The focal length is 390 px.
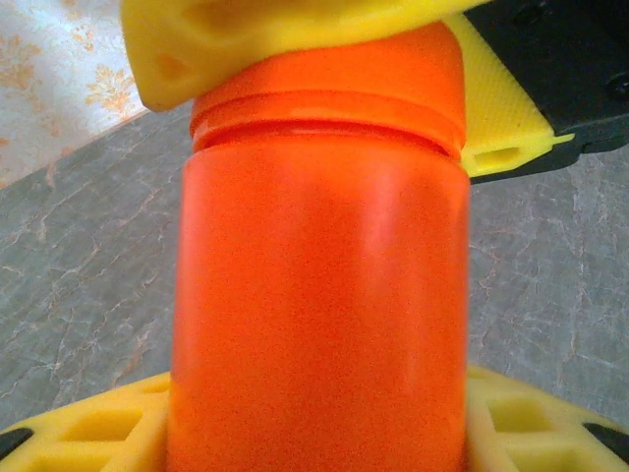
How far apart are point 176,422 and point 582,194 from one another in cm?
40.9

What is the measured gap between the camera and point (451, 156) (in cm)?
6.3

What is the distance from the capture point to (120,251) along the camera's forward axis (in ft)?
1.082

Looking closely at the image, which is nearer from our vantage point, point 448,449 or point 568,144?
point 448,449

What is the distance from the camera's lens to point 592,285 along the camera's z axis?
298 millimetres

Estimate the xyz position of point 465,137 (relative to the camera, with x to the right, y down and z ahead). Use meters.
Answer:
(0.027, -0.017, 0.067)

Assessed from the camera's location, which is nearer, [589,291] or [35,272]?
[589,291]

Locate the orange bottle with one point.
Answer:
(318,295)

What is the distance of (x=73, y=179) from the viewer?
38.5cm

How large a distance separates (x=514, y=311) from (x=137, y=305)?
287 mm

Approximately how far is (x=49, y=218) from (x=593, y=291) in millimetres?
466

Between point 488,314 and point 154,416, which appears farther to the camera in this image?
point 488,314

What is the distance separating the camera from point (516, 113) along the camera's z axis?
8.2 cm

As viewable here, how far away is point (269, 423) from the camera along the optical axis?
0.177ft

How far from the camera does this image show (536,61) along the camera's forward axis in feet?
0.273

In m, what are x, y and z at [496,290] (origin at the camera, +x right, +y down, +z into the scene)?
(0.145, 0.042, 0.298)

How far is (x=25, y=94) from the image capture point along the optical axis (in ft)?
1.182

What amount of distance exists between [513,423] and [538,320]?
0.253 m
